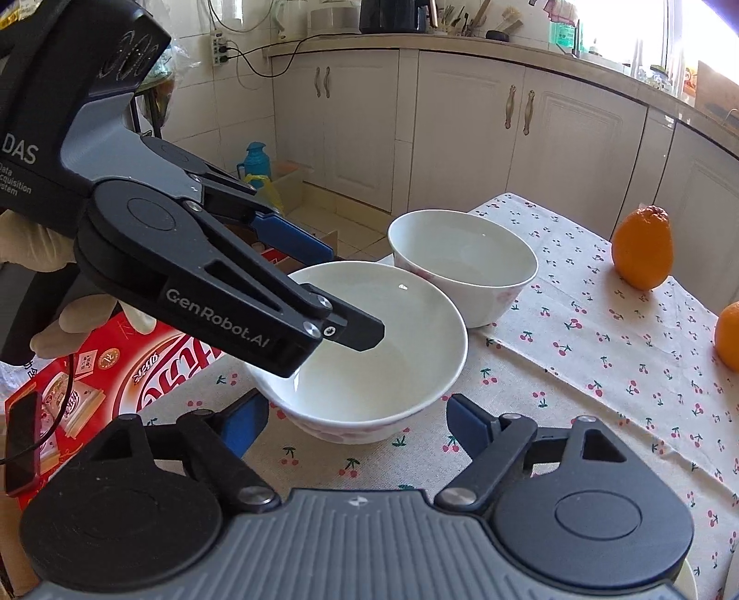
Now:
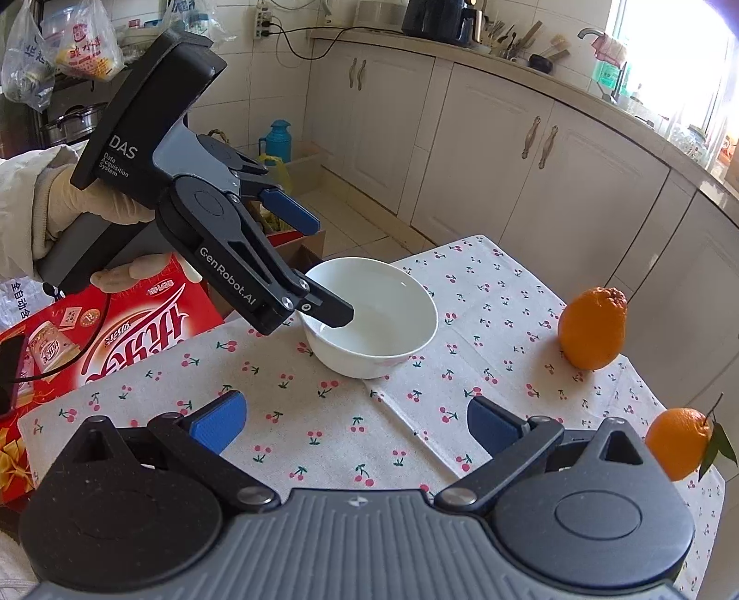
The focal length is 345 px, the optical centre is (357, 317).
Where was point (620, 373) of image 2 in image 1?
[673, 289]
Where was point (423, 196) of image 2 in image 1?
[414, 188]
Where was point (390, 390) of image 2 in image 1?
[503, 336]
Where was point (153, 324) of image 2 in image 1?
[185, 349]
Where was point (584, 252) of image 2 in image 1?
[585, 206]
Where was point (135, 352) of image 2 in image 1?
[172, 382]
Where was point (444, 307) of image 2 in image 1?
hidden
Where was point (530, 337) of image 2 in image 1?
[592, 270]
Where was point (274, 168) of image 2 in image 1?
[263, 189]
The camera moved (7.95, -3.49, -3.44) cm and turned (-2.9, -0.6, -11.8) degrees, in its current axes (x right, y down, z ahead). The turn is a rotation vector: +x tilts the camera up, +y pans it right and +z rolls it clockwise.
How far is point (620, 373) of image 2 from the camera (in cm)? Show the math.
Match in image 1: (673, 289)
Lens distortion: too large to triangulate
Depth by eye ~ 32.7 cm
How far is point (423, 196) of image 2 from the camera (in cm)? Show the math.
Match in image 1: (414, 188)
Lens distortion: too large to triangulate
Depth by eye ~ 124.5 cm
